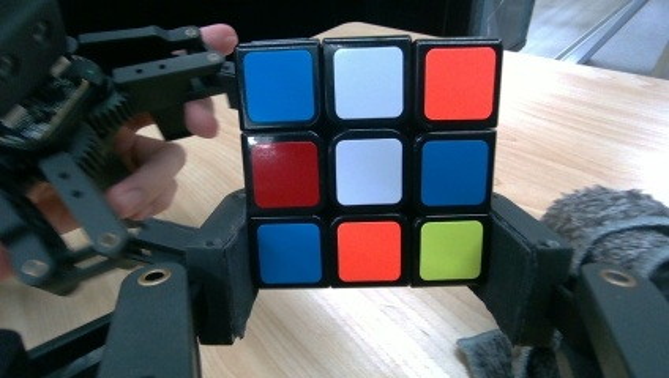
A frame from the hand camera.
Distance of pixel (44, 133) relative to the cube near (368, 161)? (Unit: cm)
about 12.4 centimetres
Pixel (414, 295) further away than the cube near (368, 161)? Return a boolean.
true
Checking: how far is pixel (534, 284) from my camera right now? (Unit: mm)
about 68 millimetres
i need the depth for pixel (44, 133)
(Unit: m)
about 0.125 metres
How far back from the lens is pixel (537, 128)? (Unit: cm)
about 32.4 centimetres
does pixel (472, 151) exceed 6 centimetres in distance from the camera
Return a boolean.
true
